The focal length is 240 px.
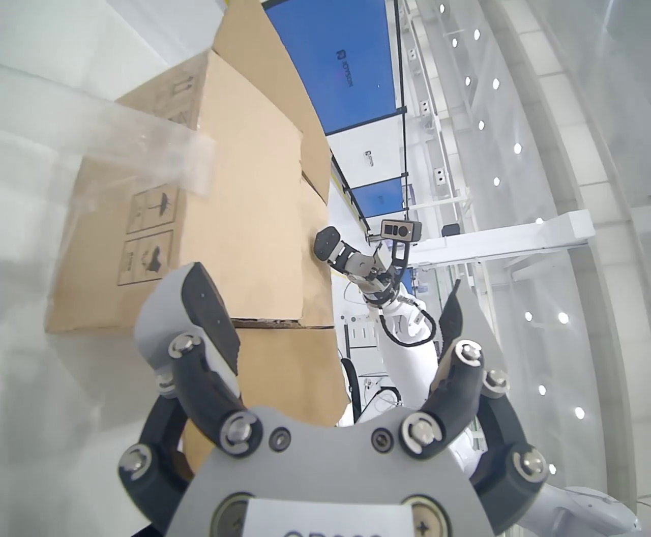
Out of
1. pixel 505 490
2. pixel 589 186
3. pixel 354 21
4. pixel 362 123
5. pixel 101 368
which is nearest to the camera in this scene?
pixel 505 490

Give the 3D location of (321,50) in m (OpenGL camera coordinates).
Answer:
(-0.098, 1.937, -2.071)

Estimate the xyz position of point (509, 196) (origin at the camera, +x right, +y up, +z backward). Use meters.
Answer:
(4.130, 1.679, -5.513)

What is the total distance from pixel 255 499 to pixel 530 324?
760.1 centimetres

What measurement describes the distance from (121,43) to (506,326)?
25.322 feet

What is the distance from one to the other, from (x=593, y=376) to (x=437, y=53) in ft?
26.897

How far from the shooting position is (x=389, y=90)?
2.465 meters

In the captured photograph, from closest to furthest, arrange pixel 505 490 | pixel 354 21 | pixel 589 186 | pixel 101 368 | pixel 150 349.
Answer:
pixel 505 490, pixel 150 349, pixel 101 368, pixel 354 21, pixel 589 186

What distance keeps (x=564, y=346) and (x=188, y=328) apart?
714.1 cm

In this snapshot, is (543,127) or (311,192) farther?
(543,127)

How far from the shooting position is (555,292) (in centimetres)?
504.3

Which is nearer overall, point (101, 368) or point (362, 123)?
point (101, 368)

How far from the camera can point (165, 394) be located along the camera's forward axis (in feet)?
0.255

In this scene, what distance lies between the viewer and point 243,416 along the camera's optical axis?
61mm

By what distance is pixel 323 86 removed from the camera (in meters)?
2.428

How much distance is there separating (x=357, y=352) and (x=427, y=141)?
5.562 metres

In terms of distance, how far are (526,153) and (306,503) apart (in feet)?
22.560

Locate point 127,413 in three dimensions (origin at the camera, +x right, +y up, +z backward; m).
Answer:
(-0.211, -0.149, -0.235)

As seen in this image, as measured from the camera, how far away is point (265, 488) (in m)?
0.050

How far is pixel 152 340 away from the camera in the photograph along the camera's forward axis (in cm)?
7.8

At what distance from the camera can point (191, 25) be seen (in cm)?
121.4

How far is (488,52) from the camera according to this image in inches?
200.44

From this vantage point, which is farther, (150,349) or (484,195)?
(484,195)
